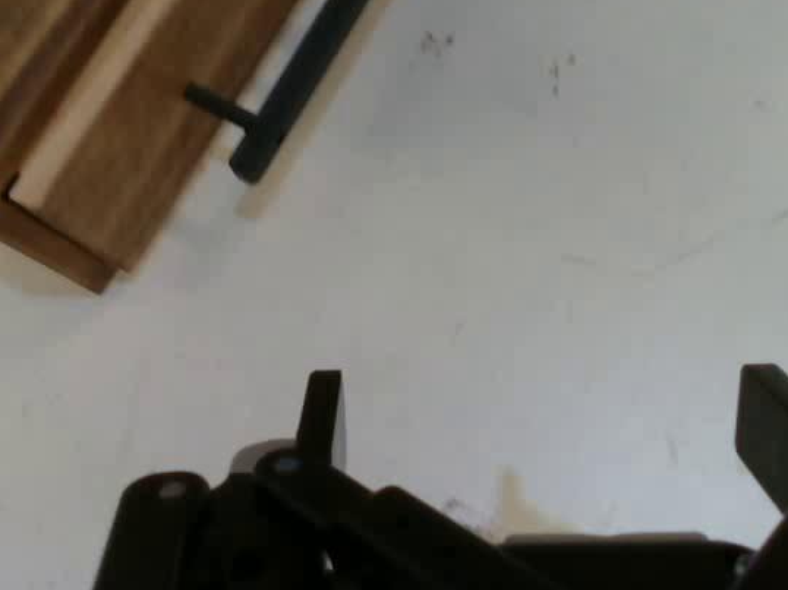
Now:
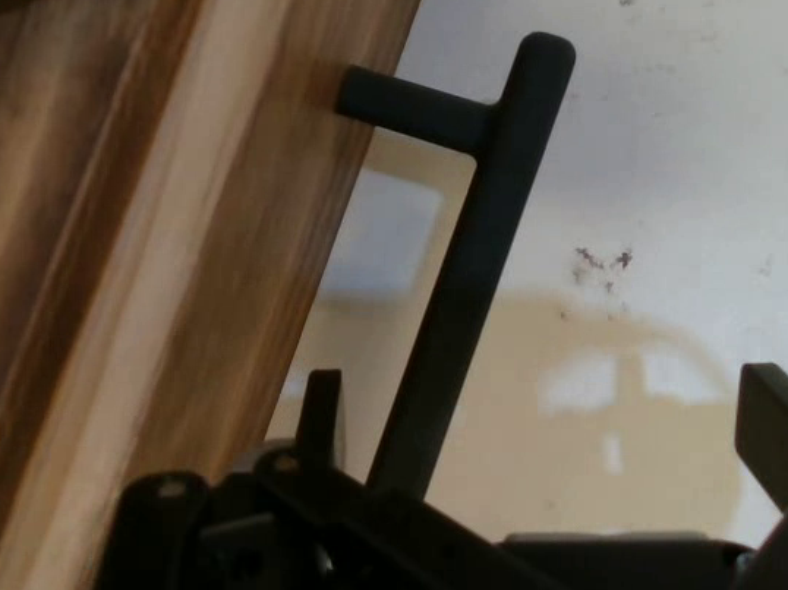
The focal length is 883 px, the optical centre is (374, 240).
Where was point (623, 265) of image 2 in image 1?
[447, 43]
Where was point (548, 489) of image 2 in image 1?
[385, 149]
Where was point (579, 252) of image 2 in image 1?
[426, 35]
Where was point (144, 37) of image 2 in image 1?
out of view
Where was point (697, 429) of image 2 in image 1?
[469, 125]
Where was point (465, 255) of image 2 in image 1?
out of view
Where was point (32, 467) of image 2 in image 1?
out of view
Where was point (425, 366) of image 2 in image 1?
[324, 19]
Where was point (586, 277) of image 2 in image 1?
[427, 48]
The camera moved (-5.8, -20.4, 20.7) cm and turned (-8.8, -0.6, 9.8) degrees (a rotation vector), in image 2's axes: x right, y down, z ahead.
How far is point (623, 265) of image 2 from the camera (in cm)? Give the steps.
Same point in image 1: (447, 43)
Lens distortion: small
Without the rotation = (447, 43) rotated by (8.8, 0.6, -9.8) degrees = (412, -116)
Disparity in y = -116 - 265 = -381 px
Pixels from centre = -116 - 240 = -356 px
Depth = (focal length × move down - pixels from centre × move ahead) / disparity = (883 × (-20.4) - (-356) × 20.7) / (-381) = (-18013.2 - (-7369.2)) / (-381) = -10644 / (-381) = 27.9 cm
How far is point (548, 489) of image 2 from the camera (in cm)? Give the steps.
Same point in image 1: (385, 149)
Lens distortion: small
Without the rotation = (385, 149) rotated by (8.8, 0.6, -9.8) degrees = (367, 8)
Disparity in y = 8 - 489 = -481 px
Pixels from centre = 8 - 240 = -232 px
Depth = (focal length × move down - pixels from centre × move ahead) / disparity = (883 × (-20.4) - (-232) × 20.7) / (-481) = (-18013.2 - (-4802.4)) / (-481) = -13210.8 / (-481) = 27.5 cm
